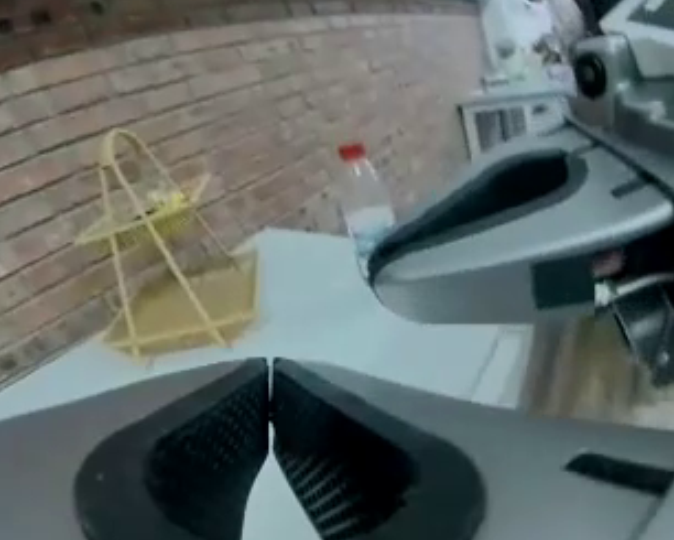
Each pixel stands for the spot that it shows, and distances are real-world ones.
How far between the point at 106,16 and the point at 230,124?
1.222 ft

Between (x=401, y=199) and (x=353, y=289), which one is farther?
(x=401, y=199)

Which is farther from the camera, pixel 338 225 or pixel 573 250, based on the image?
pixel 338 225

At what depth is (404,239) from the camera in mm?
139

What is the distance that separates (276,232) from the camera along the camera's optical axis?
31.91 inches

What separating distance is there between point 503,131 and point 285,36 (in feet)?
8.091

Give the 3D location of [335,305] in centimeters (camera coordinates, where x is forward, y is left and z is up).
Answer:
(51.5, 0.1, -5.3)

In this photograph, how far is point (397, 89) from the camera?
127.0cm

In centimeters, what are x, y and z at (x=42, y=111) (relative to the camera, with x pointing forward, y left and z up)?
(40.3, 51.8, 26.4)

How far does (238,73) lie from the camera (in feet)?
2.309

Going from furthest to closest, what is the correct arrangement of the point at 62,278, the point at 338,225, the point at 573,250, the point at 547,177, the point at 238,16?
the point at 338,225, the point at 238,16, the point at 62,278, the point at 547,177, the point at 573,250

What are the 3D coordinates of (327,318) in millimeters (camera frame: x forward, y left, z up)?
(493, 13, -70)

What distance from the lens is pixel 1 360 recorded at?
430 millimetres

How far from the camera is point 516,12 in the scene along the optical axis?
207.9 centimetres

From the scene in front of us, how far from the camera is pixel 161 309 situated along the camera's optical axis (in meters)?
0.509

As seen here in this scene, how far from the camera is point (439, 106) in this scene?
1600mm

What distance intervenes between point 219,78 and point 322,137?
1.265 ft

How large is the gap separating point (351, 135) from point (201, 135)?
56.4 centimetres

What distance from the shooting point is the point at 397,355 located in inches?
16.06

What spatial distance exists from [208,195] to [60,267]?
0.353m

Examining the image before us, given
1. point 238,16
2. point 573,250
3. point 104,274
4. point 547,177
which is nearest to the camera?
point 573,250

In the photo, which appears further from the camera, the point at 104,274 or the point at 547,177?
the point at 104,274

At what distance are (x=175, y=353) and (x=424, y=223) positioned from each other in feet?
1.518
